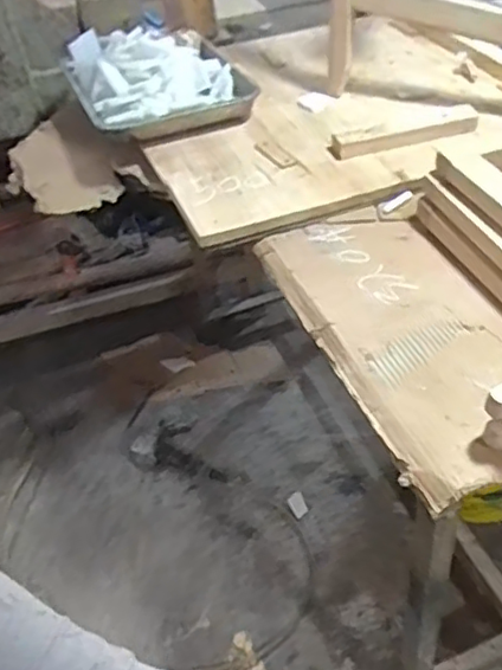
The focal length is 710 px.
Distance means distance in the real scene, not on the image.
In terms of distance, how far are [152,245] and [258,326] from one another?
1.253 ft

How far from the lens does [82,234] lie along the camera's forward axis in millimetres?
2034

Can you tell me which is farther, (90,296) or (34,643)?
(90,296)

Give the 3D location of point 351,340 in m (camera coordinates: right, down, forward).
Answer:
(0.125, 0.008, 0.870)

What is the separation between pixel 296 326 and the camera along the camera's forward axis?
215.0cm

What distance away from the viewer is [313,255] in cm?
102.9

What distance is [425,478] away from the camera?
709 mm

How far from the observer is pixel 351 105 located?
4.277ft

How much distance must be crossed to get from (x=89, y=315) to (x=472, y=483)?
1.488 metres

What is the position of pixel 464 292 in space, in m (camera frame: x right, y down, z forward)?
(0.277, -0.054, 0.902)

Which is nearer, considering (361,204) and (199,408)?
(361,204)

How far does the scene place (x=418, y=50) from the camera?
1.485 metres

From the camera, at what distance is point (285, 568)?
5.033 ft

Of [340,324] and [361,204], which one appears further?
[361,204]

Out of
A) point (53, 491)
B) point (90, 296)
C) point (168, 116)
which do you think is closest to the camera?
point (168, 116)

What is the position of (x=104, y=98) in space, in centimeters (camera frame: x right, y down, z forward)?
(-26.6, -43.4, 138.4)

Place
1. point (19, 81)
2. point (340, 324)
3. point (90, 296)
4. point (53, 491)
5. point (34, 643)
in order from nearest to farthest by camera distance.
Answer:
point (34, 643), point (340, 324), point (19, 81), point (53, 491), point (90, 296)

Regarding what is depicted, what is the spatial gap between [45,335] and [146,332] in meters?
0.269

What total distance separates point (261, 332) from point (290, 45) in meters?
0.886

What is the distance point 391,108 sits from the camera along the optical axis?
129.3 cm

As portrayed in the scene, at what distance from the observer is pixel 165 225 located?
84.32 inches

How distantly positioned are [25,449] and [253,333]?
711 mm

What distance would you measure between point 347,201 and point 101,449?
3.381 feet
